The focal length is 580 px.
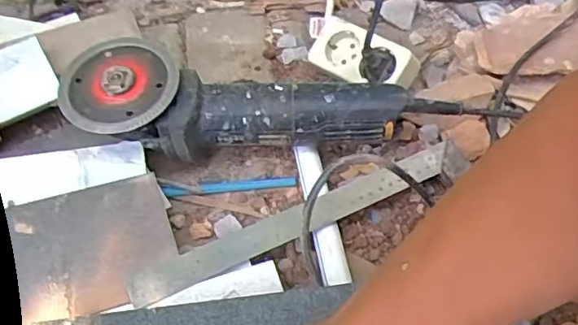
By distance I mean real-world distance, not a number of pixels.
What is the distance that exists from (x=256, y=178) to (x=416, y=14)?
0.996ft

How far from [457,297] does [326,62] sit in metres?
0.388

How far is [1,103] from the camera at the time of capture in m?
0.528

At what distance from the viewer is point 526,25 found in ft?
1.961

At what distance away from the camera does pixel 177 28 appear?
68.9 centimetres

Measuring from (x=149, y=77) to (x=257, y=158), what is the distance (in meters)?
0.133

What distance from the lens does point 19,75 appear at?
542 mm

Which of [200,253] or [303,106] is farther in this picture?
[303,106]

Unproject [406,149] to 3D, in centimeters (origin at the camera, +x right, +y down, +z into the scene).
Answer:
(11.2, -1.2, 55.3)

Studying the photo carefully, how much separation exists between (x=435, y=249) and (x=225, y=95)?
280 mm

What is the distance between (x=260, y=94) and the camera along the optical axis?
1.620 feet

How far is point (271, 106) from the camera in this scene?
19.35 inches

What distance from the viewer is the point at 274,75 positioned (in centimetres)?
63.8

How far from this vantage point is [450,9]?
0.697 meters

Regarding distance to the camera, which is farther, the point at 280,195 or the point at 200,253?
the point at 280,195

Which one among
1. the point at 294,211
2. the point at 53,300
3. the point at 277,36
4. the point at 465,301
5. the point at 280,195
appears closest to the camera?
the point at 465,301

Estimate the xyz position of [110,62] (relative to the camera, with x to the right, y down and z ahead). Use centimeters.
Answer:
(-15.1, -8.4, 49.0)

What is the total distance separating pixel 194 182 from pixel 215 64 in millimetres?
164

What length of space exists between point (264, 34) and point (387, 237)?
0.301 m

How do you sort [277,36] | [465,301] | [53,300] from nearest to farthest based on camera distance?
[465,301] → [53,300] → [277,36]

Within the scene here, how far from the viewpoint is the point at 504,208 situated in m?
0.253

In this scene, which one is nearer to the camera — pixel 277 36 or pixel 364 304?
pixel 364 304

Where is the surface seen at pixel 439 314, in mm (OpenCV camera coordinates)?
(66, 66, 254)
